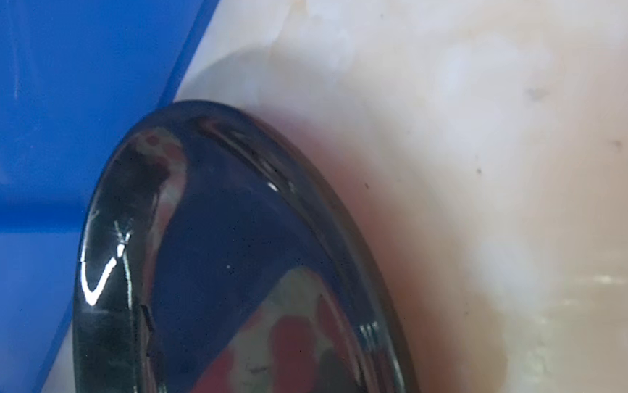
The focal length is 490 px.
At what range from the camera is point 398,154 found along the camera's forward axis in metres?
0.101

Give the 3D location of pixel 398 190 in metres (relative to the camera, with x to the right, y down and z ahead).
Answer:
(0.019, -0.001, 0.101)

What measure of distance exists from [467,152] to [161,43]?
9.8cm

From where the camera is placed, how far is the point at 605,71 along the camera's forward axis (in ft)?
0.235

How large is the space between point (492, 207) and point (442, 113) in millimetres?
20

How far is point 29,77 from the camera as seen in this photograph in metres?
0.141

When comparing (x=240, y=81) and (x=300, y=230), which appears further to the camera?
(x=240, y=81)

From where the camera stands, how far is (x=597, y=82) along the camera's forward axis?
72 millimetres

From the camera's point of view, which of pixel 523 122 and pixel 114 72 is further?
pixel 114 72

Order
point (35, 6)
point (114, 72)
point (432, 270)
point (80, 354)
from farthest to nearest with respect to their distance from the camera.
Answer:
point (80, 354), point (114, 72), point (35, 6), point (432, 270)

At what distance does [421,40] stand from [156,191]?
0.089 meters

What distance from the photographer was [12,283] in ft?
0.649

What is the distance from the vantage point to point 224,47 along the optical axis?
14.8 cm

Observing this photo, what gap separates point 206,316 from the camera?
14.6 cm

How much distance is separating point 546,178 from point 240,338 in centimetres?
9.0

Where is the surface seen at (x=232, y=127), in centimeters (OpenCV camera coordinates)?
(-1.7, -1.4, 11.7)

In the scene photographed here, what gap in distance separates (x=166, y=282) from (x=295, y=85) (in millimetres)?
73

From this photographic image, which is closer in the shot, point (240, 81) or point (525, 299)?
point (525, 299)

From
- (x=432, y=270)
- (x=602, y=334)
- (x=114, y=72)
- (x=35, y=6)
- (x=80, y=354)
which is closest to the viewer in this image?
(x=602, y=334)

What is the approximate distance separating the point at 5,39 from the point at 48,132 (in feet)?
0.098

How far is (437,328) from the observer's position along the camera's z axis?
94 millimetres

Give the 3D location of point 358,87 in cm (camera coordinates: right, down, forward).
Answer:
(1.1, -2.2, 11.0)

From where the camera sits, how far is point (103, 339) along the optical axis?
0.177m
